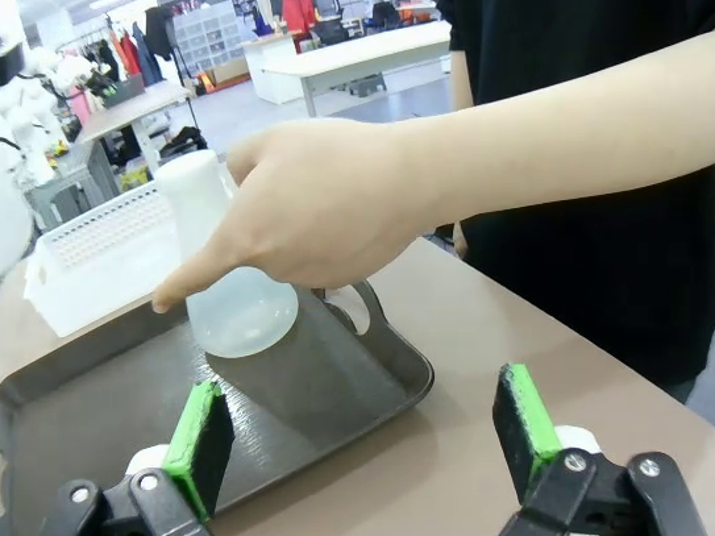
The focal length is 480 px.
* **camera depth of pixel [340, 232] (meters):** 0.217
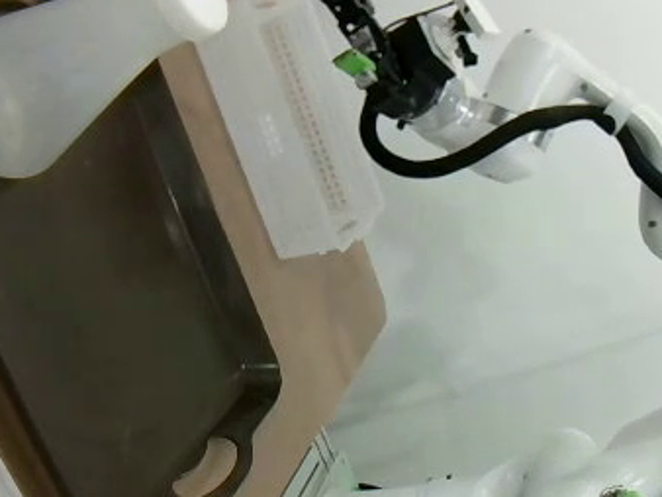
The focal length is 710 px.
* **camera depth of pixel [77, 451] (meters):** 0.412
